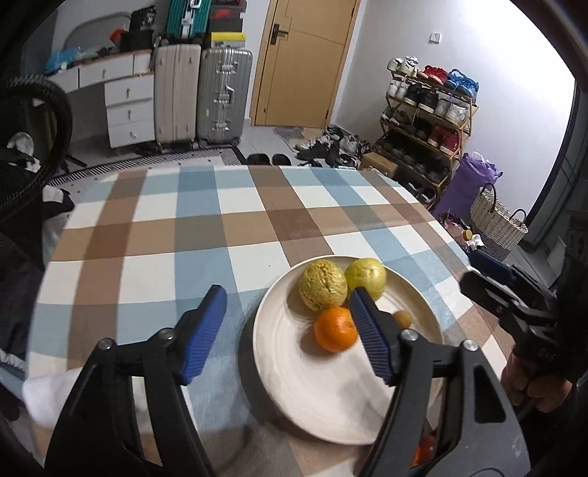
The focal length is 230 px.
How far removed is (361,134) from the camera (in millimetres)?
2111

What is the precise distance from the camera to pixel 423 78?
3.481 ft

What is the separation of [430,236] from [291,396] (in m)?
0.373

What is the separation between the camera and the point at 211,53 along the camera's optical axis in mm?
1057

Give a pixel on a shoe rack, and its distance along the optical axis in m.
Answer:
[426, 121], 1.264 m

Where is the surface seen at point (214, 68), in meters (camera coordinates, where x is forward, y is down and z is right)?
(1.133, -1.046, -0.475)

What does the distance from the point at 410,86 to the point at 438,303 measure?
5.121ft

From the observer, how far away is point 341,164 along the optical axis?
148.1 centimetres

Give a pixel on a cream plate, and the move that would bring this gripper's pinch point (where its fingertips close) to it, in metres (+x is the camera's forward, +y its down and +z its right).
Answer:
(294,389), offset (0.021, 0.095, 0.006)

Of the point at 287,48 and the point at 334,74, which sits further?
the point at 334,74

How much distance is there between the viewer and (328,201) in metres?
0.383

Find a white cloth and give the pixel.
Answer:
[48,400]

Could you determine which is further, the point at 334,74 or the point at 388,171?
the point at 334,74

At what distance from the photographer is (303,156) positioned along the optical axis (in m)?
1.610

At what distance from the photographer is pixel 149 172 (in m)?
0.355

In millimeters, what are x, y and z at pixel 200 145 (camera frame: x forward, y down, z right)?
(1479, -614, -635)

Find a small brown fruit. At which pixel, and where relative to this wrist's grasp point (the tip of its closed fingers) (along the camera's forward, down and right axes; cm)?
(403, 319), offset (6.7, 5.7, 12.0)

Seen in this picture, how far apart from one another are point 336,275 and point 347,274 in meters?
0.027

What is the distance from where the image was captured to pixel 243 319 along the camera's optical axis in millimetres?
200

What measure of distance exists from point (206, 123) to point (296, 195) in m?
1.351

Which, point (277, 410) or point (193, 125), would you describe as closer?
point (277, 410)
